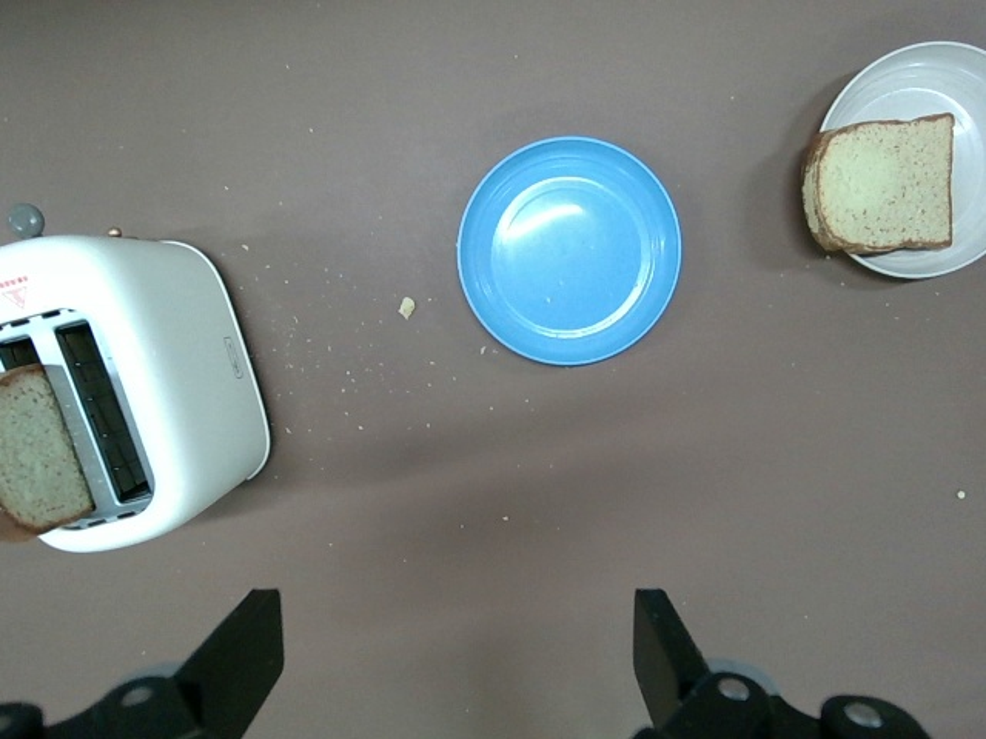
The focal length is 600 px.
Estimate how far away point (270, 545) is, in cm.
59.1
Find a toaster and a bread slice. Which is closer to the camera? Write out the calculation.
Toaster: at (128, 319), depth ≈ 40.1 cm
Bread slice: at (878, 176), depth ≈ 50.6 cm
Depths: 40.1 < 50.6
Answer: toaster
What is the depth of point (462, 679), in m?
0.61
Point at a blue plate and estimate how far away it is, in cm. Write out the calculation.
Pixel: (570, 234)
Edges: (569, 137), (569, 364)
Apparent span = 364 − 137 = 227 px
Real span ≈ 19.9 cm
Depth = focal length × real span ÷ apparent span = 600 × 19.9 ÷ 227 = 52.6 cm
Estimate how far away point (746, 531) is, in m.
0.59
